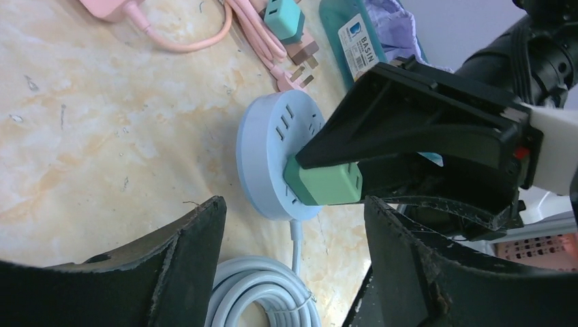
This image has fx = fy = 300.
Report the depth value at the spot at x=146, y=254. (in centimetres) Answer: roughly 7.5 centimetres
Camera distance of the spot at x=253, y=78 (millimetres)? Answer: roughly 332 millimetres
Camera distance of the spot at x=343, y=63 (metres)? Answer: roughly 0.488 metres
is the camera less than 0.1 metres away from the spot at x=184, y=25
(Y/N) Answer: N
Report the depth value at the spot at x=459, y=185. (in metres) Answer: roughly 0.193 metres
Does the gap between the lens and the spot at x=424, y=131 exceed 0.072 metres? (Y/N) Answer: Y
